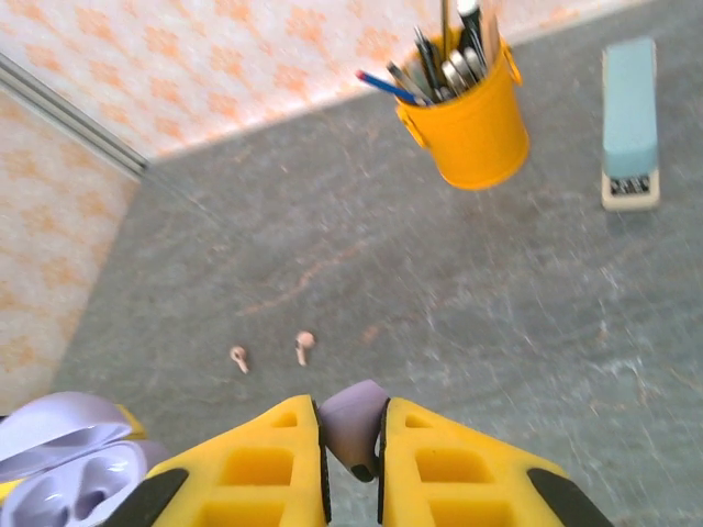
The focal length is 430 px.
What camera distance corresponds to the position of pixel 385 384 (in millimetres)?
379

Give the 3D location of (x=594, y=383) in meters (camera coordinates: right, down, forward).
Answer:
(0.169, 0.088, 0.301)

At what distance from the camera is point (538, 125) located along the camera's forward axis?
0.42 meters

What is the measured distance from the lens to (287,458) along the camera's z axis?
0.07 m

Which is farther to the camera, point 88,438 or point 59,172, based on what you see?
point 59,172

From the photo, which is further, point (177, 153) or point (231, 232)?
point (177, 153)

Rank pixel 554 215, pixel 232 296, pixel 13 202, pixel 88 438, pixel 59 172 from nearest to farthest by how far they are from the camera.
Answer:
pixel 88 438 < pixel 554 215 < pixel 232 296 < pixel 13 202 < pixel 59 172

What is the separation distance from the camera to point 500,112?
1.171 feet

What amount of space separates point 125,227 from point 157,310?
242 mm

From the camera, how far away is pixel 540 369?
32.2cm

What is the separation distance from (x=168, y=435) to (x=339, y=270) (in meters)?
0.27

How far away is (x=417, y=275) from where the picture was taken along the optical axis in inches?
16.29

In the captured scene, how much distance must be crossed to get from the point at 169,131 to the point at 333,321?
55.6 cm

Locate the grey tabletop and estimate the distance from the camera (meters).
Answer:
(493, 307), 0.362 meters

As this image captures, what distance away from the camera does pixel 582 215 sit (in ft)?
1.18

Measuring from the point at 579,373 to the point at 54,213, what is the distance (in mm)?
835

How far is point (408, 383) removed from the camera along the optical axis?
0.37m

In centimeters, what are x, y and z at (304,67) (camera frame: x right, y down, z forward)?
(-7.3, -27.6, 61.2)
